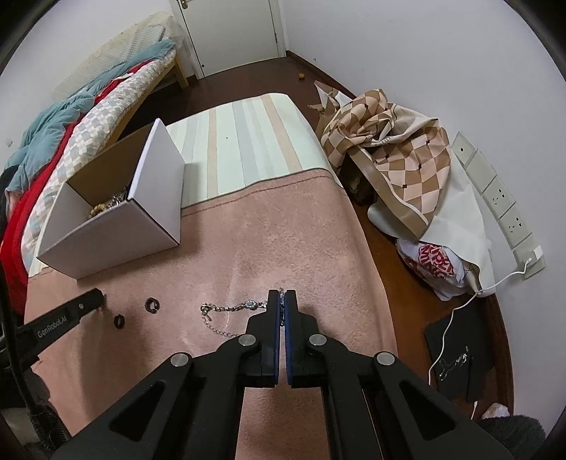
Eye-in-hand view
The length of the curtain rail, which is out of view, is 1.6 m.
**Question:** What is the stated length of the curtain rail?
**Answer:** The stated length of the curtain rail is 1.6 m.

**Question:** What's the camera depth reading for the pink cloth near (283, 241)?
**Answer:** Roughly 172 millimeters

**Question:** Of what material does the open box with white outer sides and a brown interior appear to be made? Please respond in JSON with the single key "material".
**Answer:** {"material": "cardboard"}

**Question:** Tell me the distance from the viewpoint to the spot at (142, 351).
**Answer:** Roughly 140 millimeters

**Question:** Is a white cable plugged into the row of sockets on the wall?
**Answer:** Yes, a white cable is plugged into the row of sockets on the wall.

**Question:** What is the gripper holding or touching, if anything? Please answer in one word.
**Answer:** Chain

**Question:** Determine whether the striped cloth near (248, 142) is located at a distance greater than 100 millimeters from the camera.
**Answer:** Yes

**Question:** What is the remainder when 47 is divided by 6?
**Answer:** The remainder is 5.

